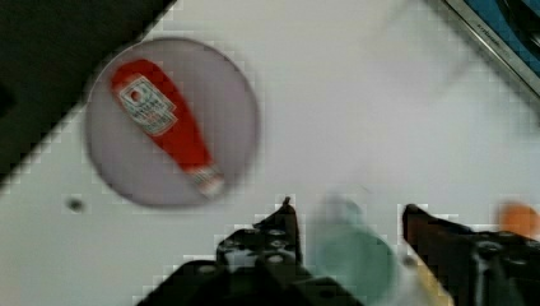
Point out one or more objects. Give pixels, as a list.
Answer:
- green cup [353,251]

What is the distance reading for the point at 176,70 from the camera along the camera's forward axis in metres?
0.41

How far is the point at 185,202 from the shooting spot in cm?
41.9

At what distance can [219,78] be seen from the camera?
411 mm

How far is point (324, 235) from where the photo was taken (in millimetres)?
426

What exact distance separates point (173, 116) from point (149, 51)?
2.91 inches

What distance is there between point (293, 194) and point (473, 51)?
0.25m

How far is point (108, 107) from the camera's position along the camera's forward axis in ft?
1.34

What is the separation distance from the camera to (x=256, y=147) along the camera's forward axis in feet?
1.36

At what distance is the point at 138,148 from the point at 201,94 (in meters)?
0.09

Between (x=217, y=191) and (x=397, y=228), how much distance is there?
7.93 inches

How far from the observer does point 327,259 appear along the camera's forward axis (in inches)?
16.73

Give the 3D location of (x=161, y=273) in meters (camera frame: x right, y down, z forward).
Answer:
(-0.123, 0.133, 0.420)

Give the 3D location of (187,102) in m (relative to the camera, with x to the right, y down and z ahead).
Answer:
(-0.091, -0.048, 0.405)

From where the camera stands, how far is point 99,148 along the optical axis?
0.41 m
